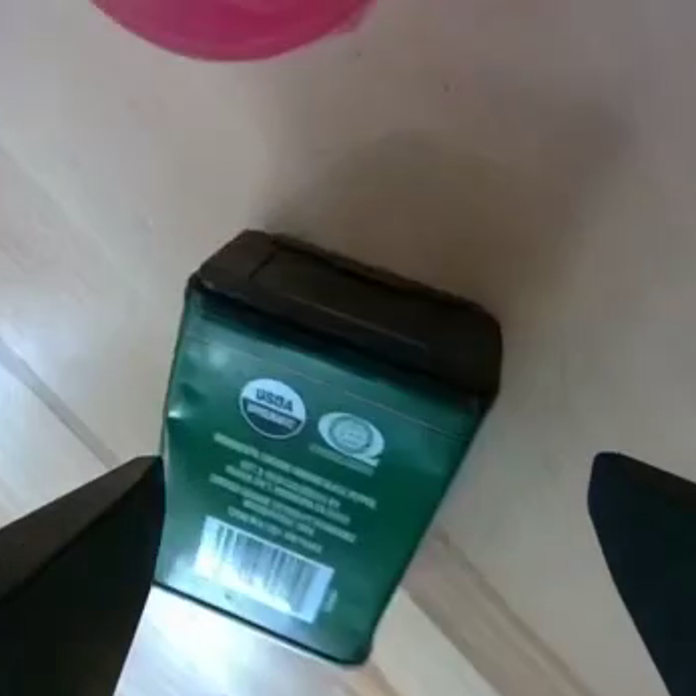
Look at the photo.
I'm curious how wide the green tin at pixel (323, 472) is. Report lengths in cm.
Approximately 5.6 cm.
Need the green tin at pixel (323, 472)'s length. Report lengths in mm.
Approximately 85 mm.
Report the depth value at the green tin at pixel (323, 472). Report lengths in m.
Approximately 0.124 m.
